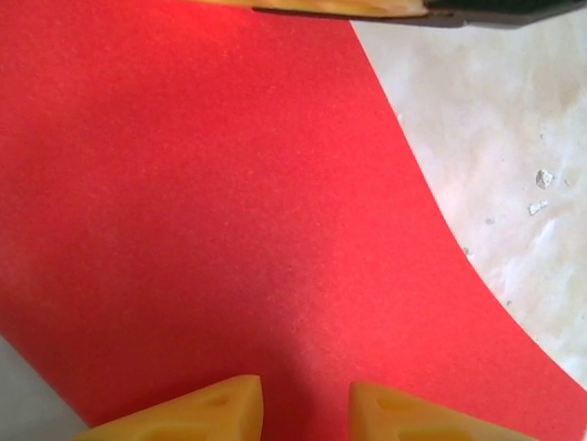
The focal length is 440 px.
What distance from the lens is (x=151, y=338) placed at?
8.0 cm

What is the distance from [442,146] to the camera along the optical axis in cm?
12.0

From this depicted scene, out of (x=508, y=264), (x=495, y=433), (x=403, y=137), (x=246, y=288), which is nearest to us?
(x=495, y=433)

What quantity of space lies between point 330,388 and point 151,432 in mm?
46

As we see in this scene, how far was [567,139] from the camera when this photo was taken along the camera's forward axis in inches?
5.95

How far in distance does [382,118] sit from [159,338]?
72 millimetres

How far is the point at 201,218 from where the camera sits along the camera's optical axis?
8.5 cm

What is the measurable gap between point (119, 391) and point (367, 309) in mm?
57

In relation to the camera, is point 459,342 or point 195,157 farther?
point 459,342

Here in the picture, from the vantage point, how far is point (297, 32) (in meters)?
0.094

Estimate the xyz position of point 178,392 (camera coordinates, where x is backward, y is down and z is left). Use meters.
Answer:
(-0.083, 0.033, 0.022)

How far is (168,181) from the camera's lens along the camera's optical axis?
0.081 meters

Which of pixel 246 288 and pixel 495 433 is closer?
pixel 495 433

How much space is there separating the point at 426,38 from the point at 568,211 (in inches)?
3.38

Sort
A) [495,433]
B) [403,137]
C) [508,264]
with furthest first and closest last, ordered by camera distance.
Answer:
1. [508,264]
2. [403,137]
3. [495,433]

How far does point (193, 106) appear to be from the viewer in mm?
83

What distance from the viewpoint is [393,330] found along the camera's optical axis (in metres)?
0.109

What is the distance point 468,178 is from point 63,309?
107 millimetres

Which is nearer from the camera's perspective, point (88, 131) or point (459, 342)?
point (88, 131)

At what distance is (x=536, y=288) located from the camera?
5.71 inches

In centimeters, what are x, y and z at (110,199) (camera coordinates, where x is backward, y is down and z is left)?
(-7.7, -0.4, 3.2)

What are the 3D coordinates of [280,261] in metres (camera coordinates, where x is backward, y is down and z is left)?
(-0.094, 0.009, 0.003)

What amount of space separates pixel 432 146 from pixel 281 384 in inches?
2.88
